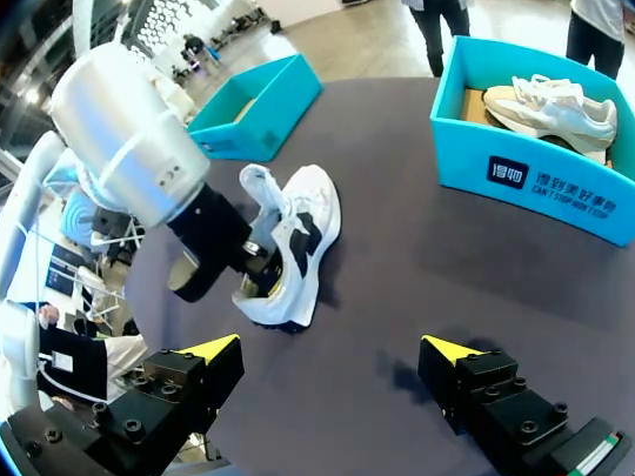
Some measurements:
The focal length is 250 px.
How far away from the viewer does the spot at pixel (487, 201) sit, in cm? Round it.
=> 31
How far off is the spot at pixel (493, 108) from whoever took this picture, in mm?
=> 311
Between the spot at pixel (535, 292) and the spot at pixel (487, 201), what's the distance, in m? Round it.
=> 0.16
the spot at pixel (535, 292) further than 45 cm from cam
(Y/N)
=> N.
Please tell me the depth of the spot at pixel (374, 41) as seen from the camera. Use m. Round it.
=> 2.30
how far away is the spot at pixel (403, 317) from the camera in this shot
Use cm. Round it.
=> 31
